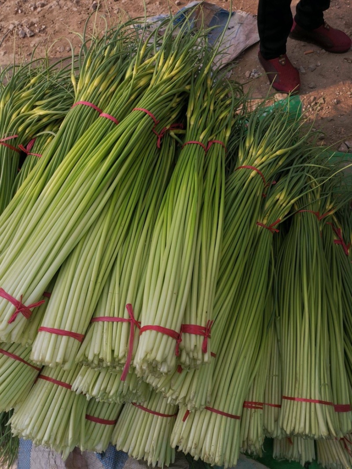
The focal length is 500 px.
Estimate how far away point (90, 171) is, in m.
0.840
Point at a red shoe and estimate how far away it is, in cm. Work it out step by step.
Pixel: (281, 74)
Endpoints: (259, 51), (298, 90)
Apparent size = sqrt((298 - 259)^2 + (90 - 51)^2) = 55 px
Actual size: about 17.8 cm
Depth = focal length * actual size / apparent size = 500 * 17.8 / 55 = 161.8 cm
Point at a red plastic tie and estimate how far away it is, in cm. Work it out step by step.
Pixel: (131, 334)
Endpoints: (125, 379), (126, 305)
Apparent size = sqrt((126 - 125)^2 + (379 - 305)^2) = 74 px
Actual size: about 11.8 cm
Depth = focal length * actual size / apparent size = 500 * 11.8 / 74 = 79.7 cm
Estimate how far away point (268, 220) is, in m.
0.951
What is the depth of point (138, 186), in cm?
88.0
